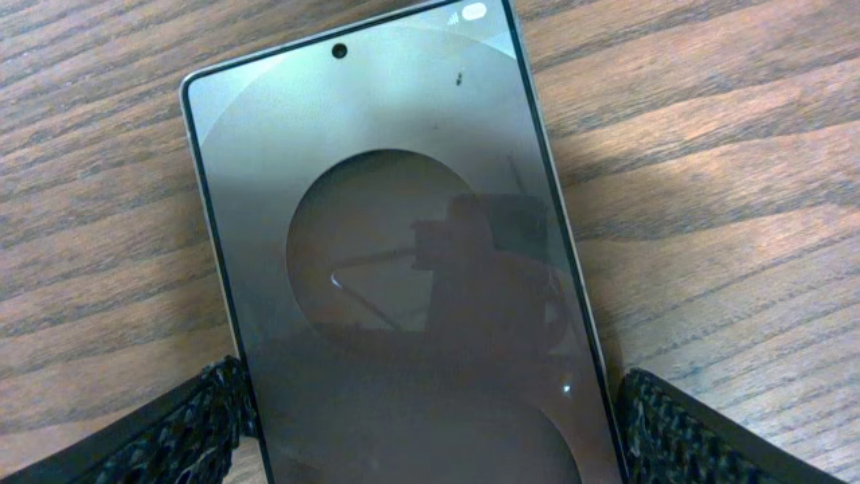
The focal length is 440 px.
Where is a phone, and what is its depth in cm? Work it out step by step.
Pixel: (413, 324)
Opposite edges: (229, 313), (569, 231)
Size in pixels = √((569 - 229)² + (313 - 231)²) = 350 px
Physical size ≈ 8.0 cm
Distance = focal length · physical size / size in pixels = 440 · 8.0 / 350 = 10.1 cm
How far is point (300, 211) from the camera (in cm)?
10.1
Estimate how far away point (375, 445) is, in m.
0.098
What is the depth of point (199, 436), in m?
0.081
